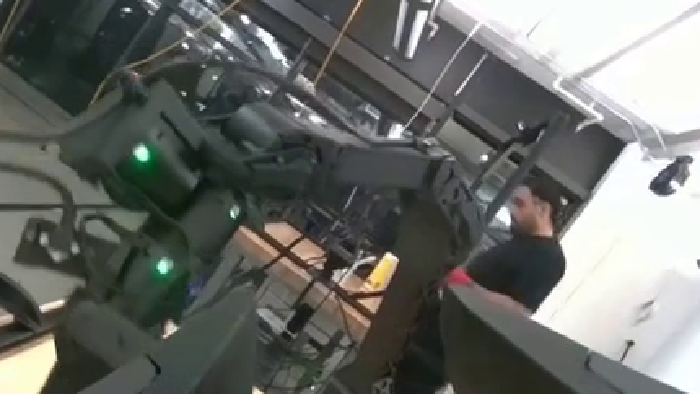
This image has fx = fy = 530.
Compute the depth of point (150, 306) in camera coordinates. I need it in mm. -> Roughly 328 mm.
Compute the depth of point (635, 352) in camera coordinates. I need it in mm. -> Roughly 4686 mm.
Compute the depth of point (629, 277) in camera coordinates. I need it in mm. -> Roughly 4776 mm.
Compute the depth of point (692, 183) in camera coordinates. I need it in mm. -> Roughly 4743 mm.
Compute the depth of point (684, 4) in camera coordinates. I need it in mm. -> Roughly 3227 mm.
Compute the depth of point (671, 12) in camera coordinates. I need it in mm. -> Roughly 3346 mm.
